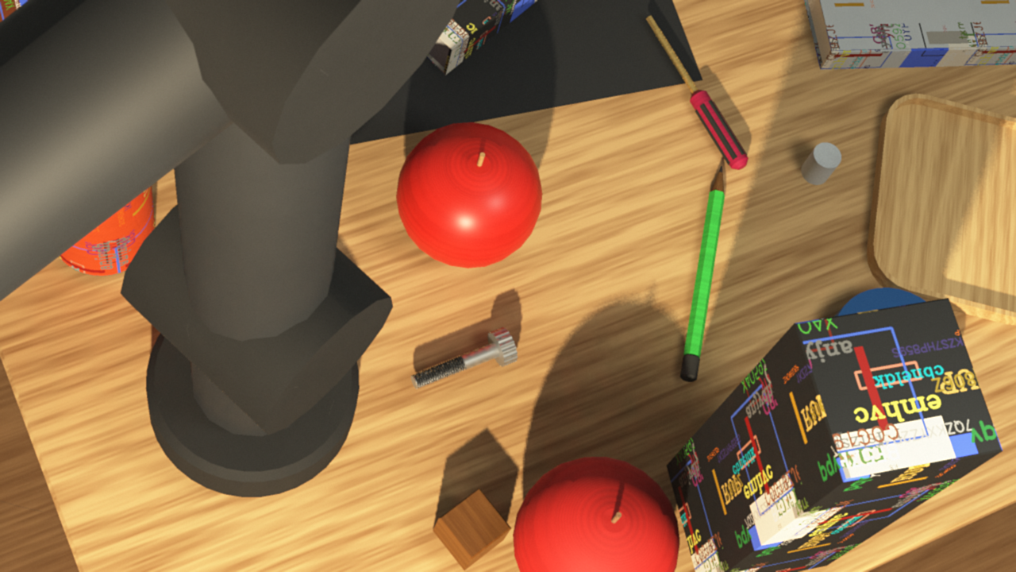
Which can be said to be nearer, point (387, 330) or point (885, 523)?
point (885, 523)

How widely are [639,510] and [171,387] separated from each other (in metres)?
0.23

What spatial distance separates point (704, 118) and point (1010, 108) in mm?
197

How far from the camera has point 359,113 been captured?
1.482ft

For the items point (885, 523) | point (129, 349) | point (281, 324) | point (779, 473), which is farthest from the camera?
point (129, 349)

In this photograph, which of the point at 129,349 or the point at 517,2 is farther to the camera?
the point at 517,2

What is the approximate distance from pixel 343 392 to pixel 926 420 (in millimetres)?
283

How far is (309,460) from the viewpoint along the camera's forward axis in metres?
0.75

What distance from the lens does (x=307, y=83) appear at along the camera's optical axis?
15.79 inches

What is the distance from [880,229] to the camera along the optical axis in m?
0.89

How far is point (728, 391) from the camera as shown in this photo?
83.4 centimetres

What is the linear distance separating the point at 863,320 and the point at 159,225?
0.29m

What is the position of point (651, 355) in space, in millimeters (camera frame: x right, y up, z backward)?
(77, -37, -835)

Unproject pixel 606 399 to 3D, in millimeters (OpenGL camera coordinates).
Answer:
(52, -59, -821)

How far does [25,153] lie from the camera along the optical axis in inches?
16.26

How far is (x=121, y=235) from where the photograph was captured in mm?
761

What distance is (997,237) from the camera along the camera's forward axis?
897mm
